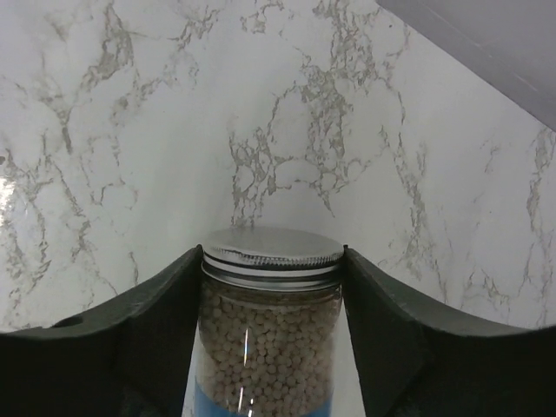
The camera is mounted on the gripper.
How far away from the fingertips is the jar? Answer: Something like 3 cm.
